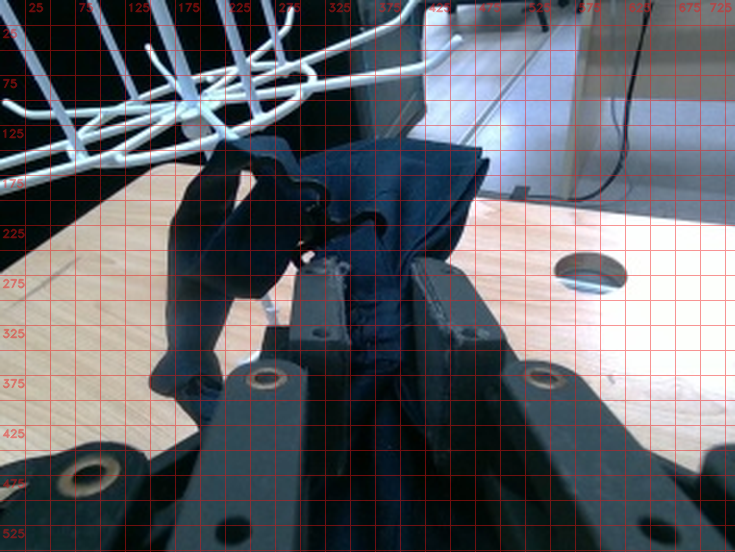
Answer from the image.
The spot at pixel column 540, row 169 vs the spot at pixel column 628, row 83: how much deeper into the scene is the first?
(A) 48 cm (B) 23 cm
(A)
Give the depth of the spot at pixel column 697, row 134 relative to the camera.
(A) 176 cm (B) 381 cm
(A)
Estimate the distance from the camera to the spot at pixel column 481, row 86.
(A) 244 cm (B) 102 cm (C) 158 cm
(A)
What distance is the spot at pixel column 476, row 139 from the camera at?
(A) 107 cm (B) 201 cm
(B)
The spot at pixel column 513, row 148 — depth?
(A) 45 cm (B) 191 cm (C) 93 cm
(B)
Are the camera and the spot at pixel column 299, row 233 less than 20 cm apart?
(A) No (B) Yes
(B)
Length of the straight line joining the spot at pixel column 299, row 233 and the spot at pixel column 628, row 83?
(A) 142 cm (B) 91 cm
(A)
